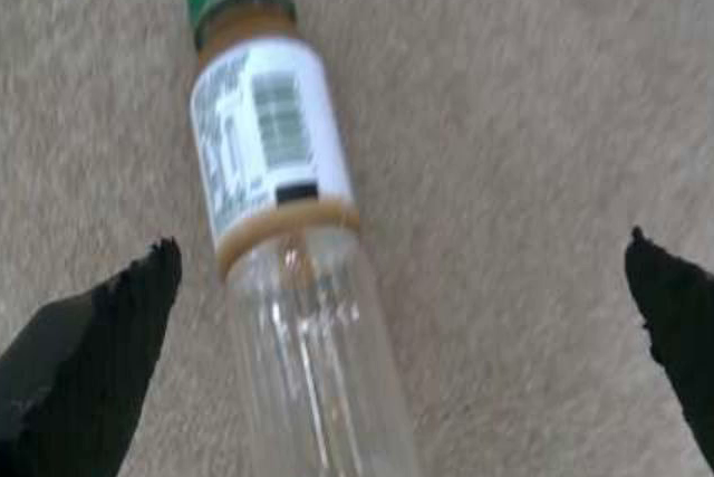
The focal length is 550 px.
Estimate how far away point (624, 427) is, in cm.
20.7
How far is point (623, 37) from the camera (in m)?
0.242
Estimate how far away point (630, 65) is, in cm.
23.9
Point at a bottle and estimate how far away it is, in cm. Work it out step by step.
Pixel: (299, 274)
Edge pixels: (219, 269), (362, 243)
Span in the image = √((362 − 219)² + (269 − 243)²) = 145 px
True span ≈ 4.6 cm
Distance from the camera = focal length × true span / span in the image = 550 × 4.6 / 145 = 17.4 cm
